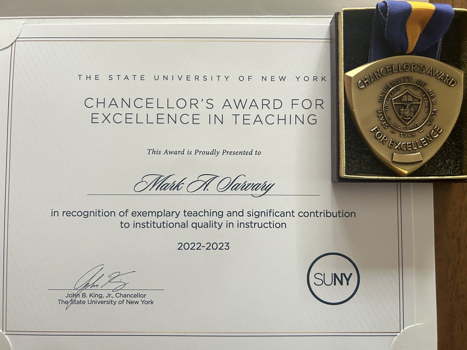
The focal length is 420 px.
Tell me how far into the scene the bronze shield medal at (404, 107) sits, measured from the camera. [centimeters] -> Looks like 26.1 cm.
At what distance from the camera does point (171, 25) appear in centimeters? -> Around 28.0 cm.
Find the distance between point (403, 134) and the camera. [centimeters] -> That's 26.1 cm.
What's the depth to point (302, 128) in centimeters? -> I'd estimate 27.7 cm.
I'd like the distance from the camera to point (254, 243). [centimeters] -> It's roughly 27.4 cm from the lens.
